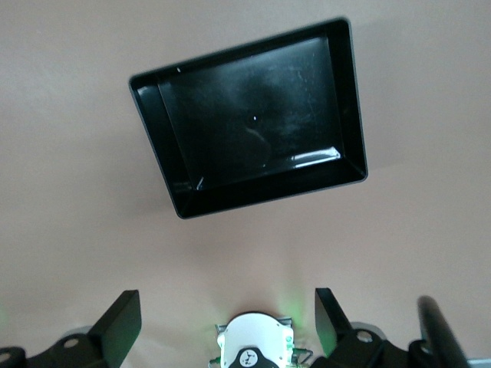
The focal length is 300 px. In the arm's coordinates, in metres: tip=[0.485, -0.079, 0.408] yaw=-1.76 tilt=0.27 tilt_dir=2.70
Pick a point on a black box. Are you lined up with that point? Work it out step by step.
Black box: pixel (349, 99)
Where the gripper would land: (254, 134)
Offset right in the image ≈ 0.150 m
Offset up in the image ≈ 0.069 m
Image right, in the arm's axes = (cos(yaw), sin(yaw)) = (cos(-1.76), sin(-1.76)) = (-0.188, -0.982)
Image up, in the arm's axes = (-sin(yaw), cos(yaw)) = (0.982, -0.188)
Move = offset right × image right + offset up × image up = 0.150 × (-0.188, -0.982) + 0.069 × (0.982, -0.188) = (0.040, -0.160) m
Target = tip + move = (0.485, -0.079) + (0.040, -0.160) = (0.525, -0.239) m
Length of the move = √(0.040² + (-0.160)²) = 0.165 m
Lined up (within 0.02 m)? 0.165 ≥ 0.02, so no
